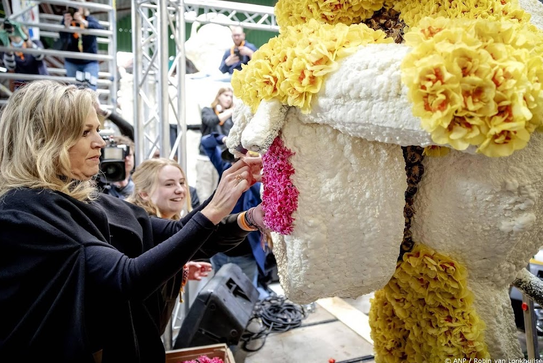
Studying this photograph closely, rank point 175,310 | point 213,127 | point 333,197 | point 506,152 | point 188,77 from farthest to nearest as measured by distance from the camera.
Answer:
point 188,77 > point 213,127 > point 175,310 > point 333,197 > point 506,152

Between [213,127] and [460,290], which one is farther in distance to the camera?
[213,127]

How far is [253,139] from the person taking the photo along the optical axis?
1.05 m

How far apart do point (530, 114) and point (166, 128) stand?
106 inches

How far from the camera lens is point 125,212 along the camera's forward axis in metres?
1.64

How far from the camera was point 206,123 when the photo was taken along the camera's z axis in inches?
174

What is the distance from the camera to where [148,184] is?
2426 millimetres

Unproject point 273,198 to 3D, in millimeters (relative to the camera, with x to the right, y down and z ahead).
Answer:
(7, 46, 1161)

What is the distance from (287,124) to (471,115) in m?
0.47

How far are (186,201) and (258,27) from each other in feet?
8.03

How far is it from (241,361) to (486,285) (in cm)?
230

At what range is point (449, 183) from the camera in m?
1.13

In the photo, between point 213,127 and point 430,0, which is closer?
point 430,0

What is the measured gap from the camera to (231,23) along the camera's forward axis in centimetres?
447

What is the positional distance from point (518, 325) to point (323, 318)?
61.3 inches

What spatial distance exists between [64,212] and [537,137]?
4.33 ft

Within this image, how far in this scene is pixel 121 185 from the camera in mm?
3413

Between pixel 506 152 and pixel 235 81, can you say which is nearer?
pixel 506 152

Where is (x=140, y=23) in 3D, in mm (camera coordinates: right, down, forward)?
(-1014, -1222, 3343)

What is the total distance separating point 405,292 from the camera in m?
1.32

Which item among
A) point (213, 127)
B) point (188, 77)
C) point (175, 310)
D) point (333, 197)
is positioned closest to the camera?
point (333, 197)

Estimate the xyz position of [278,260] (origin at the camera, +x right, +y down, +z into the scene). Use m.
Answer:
(0.02, 0.24, 1.31)

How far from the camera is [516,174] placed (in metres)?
1.06
